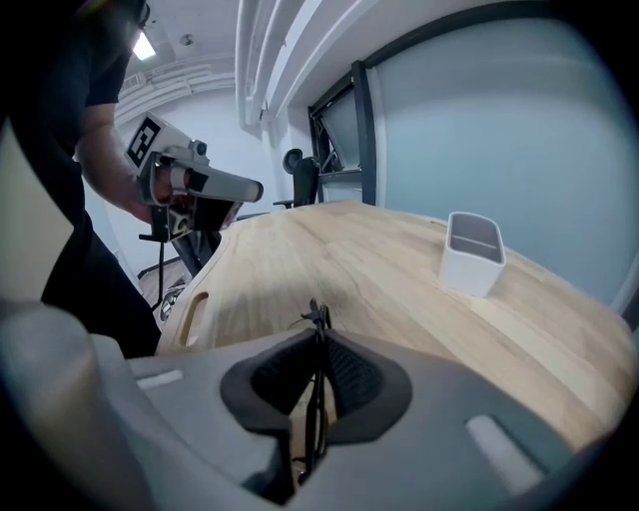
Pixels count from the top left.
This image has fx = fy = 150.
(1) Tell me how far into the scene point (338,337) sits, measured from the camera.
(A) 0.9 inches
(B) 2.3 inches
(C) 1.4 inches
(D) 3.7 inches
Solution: (D)
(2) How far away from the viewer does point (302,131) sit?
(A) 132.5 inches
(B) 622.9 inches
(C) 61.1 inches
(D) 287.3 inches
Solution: (C)
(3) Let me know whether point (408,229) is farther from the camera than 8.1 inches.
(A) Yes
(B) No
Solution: (A)
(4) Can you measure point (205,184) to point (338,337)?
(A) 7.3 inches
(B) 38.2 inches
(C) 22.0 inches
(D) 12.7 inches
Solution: (A)
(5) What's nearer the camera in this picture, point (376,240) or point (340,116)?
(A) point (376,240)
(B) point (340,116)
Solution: (A)
